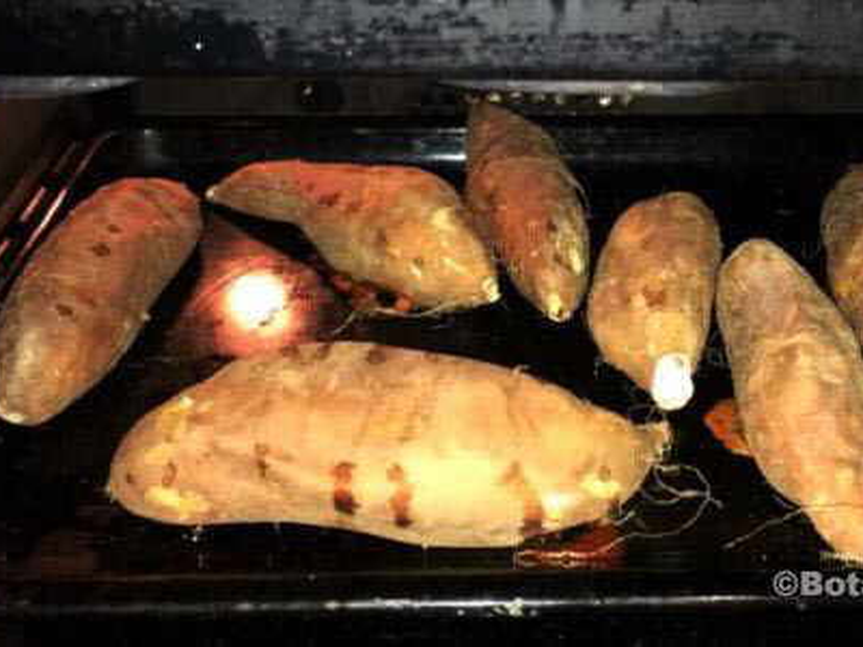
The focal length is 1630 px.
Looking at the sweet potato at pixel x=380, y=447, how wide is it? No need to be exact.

7 centimeters

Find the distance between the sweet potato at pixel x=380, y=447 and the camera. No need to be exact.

59 centimeters

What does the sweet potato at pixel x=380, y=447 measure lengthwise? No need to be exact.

20 centimeters

